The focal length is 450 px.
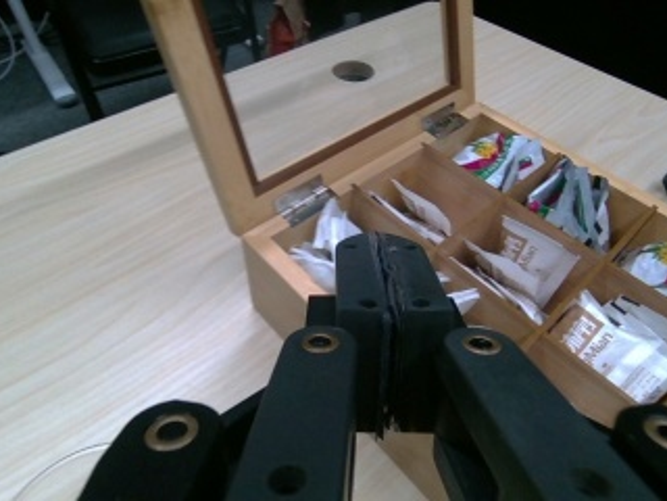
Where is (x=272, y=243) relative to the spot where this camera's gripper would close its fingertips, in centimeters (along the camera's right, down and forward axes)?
(-4.6, -1.2, 14.7)

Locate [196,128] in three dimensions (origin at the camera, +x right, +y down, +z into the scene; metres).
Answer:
(-0.070, -0.063, 0.234)

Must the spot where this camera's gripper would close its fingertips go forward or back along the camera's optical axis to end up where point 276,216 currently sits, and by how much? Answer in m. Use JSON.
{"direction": "forward", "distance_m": 0.162}

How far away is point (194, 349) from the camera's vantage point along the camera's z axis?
0.977 ft

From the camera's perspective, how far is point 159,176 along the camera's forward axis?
407 millimetres

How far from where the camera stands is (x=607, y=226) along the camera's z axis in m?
0.306

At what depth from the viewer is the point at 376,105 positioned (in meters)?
0.312

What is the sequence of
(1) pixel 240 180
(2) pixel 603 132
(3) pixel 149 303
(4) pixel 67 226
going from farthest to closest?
(2) pixel 603 132, (4) pixel 67 226, (3) pixel 149 303, (1) pixel 240 180

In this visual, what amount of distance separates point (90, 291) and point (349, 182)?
201 millimetres

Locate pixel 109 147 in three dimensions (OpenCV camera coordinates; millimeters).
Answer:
(-213, -98, 431)

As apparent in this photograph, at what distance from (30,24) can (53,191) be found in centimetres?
173.2

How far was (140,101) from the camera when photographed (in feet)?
4.961

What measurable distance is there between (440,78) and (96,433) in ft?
1.094

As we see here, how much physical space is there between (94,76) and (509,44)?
0.913 metres

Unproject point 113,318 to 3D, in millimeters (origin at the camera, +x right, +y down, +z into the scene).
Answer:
(-151, 47, 312)

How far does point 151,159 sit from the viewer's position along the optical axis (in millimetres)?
421

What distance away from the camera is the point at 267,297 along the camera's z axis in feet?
0.934

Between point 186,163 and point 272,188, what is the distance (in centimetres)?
18.3

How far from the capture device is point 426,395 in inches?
3.27

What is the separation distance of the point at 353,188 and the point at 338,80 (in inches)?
2.75

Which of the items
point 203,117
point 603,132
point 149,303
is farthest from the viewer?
point 603,132

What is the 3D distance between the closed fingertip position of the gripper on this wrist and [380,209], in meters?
0.175

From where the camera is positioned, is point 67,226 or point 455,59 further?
point 67,226

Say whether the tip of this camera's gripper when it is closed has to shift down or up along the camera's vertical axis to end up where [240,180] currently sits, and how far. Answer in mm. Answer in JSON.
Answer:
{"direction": "up", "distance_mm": 47}

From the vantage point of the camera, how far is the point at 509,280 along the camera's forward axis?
27.2 centimetres

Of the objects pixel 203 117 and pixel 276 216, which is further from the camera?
pixel 276 216

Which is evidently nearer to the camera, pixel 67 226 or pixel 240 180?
pixel 240 180
